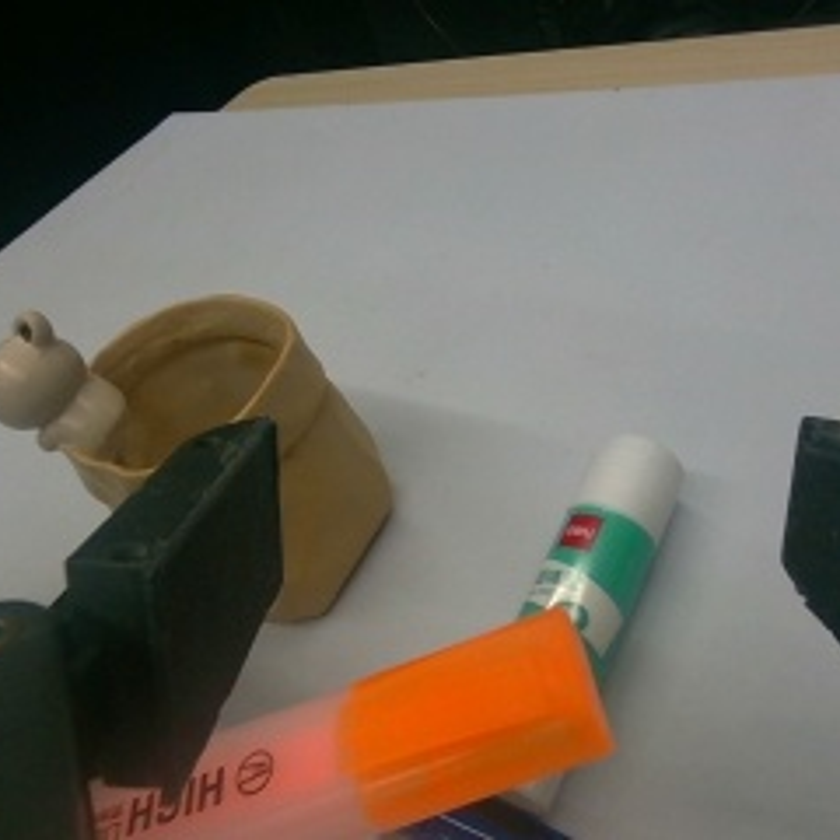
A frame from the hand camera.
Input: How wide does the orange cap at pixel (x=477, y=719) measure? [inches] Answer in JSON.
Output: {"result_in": 0.9}
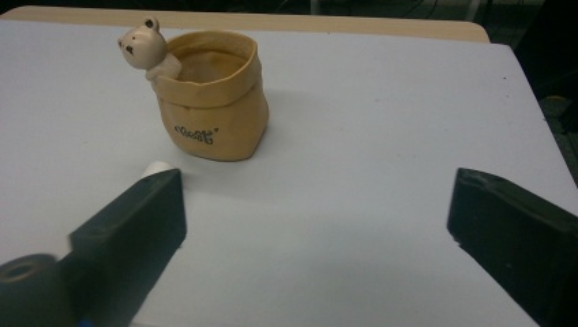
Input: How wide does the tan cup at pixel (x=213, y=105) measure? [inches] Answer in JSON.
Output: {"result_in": 2.9}
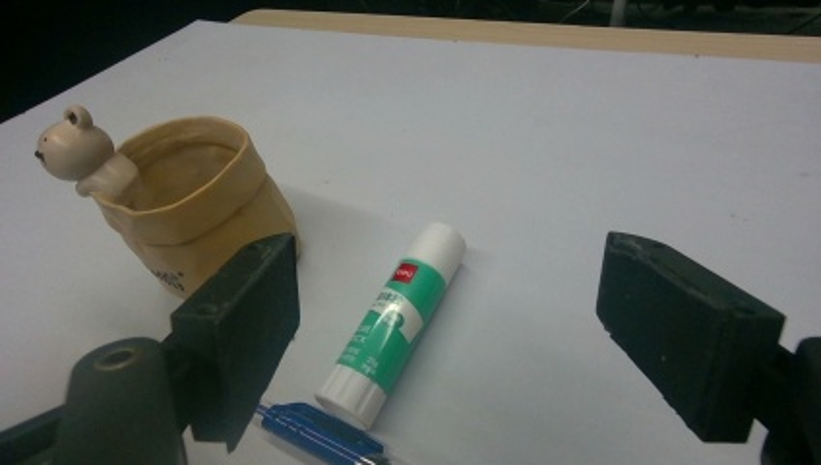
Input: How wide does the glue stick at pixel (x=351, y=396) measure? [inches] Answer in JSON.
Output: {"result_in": 0.9}
